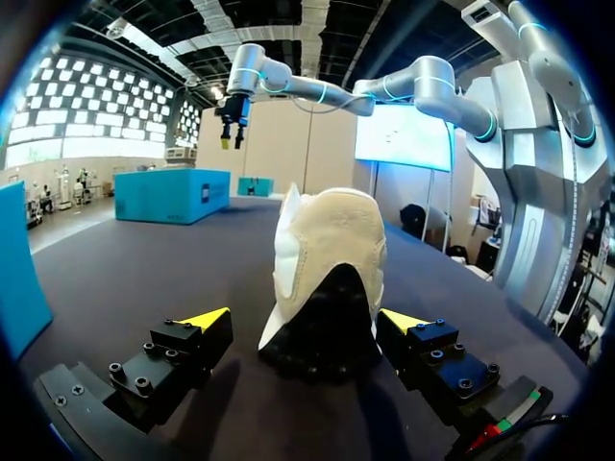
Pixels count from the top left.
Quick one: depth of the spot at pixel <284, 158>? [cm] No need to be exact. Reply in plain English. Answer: 230 centimeters, roughly.
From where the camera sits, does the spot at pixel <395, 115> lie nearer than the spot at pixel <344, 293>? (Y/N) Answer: N.
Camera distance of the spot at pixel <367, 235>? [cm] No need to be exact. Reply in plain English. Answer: About 10 centimeters from the camera.
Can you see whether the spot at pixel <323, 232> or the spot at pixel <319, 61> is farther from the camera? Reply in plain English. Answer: The spot at pixel <319, 61>, by depth.
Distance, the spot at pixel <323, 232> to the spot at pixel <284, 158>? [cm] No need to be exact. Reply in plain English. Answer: They're about 238 centimeters apart.
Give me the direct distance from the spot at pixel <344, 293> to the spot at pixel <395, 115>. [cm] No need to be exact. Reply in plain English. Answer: I get 218 centimeters.
